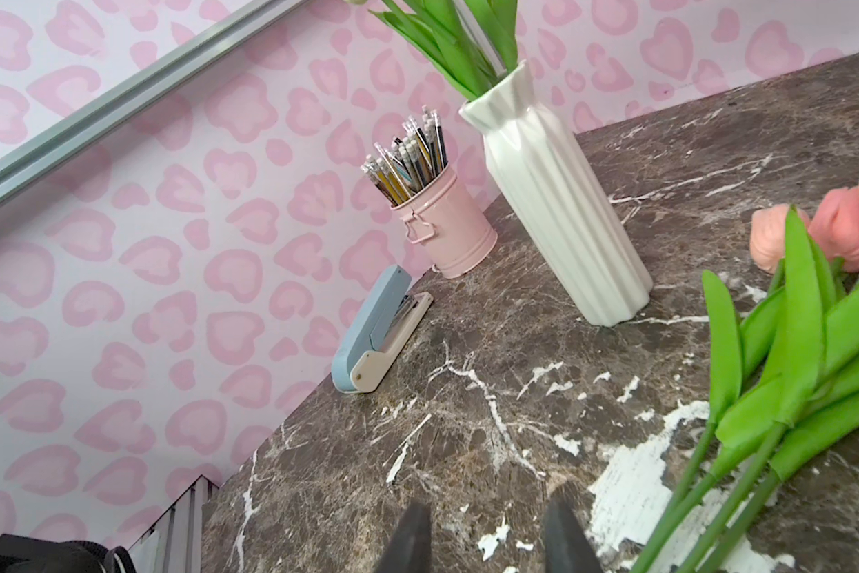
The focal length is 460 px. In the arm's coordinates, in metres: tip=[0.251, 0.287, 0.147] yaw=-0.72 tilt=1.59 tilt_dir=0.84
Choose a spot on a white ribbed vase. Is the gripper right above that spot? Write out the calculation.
White ribbed vase: pixel (558, 207)
Going straight down, the gripper lands: below the picture
Gap right in the picture ≈ 0.030 m
Gap up in the picture ≈ 0.224 m
Picture right, in the arm's axes = (cos(yaw), sin(yaw)) = (cos(-0.72), sin(-0.72)) = (0.752, -0.659)
Picture up, in the arm's axes = (-sin(yaw), cos(yaw)) = (0.659, 0.752)
Move = gap right · picture right + gap up · picture up = 0.030 · (0.752, -0.659) + 0.224 · (0.659, 0.752) = (0.170, 0.149) m
New position = tip + move = (0.251, 0.287) + (0.170, 0.149) = (0.421, 0.436) m
Length of the move = √(0.170² + 0.149²) = 0.226 m
Lined up (within 0.02 m)? 0.226 ≥ 0.02, so no
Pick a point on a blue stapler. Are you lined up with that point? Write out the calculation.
Blue stapler: pixel (378, 321)
Going straight down, the gripper lands: below the picture
Gap right in the picture ≈ -0.214 m
Gap up in the picture ≈ 0.385 m
Picture right, in the arm's axes = (cos(yaw), sin(yaw)) = (cos(-0.72), sin(-0.72)) = (0.752, -0.659)
Picture up, in the arm's axes = (-sin(yaw), cos(yaw)) = (0.659, 0.752)
Move = gap right · picture right + gap up · picture up = -0.214 · (0.752, -0.659) + 0.385 · (0.659, 0.752) = (0.093, 0.431) m
New position = tip + move = (0.251, 0.287) + (0.093, 0.431) = (0.344, 0.718) m
Length of the move = √(0.093² + 0.431²) = 0.441 m
Lined up (within 0.02 m)? 0.441 ≥ 0.02, so no
